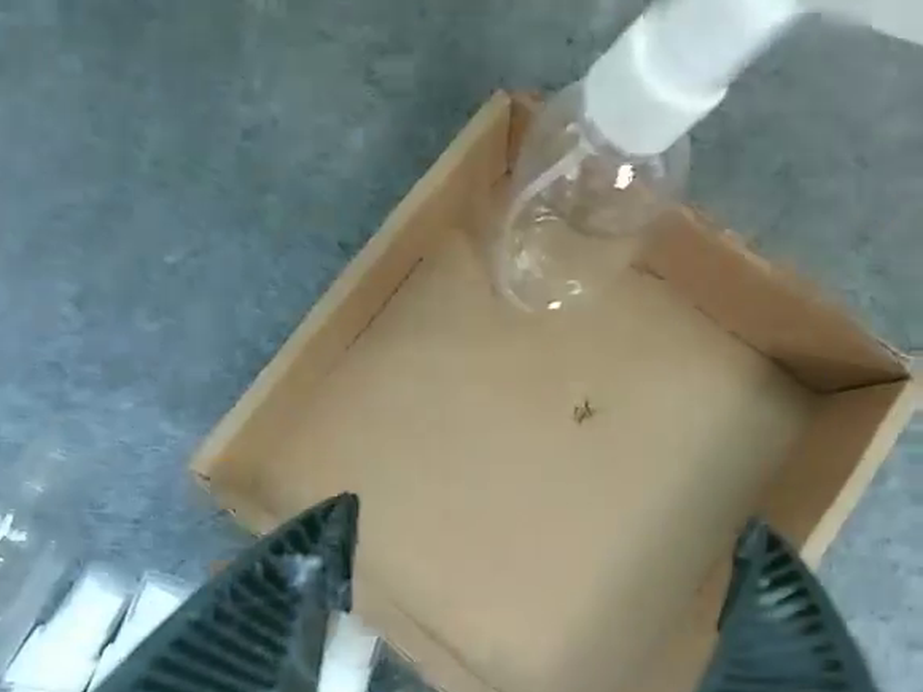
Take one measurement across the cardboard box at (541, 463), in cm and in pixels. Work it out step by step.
True size: about 15.3 cm
Edge pixels: (394, 645), (728, 234)
Apparent size = sqrt((728 - 394)^2 + (645 - 234)^2) = 530 px
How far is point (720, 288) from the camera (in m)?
0.232
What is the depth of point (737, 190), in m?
0.257
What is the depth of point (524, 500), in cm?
23.7
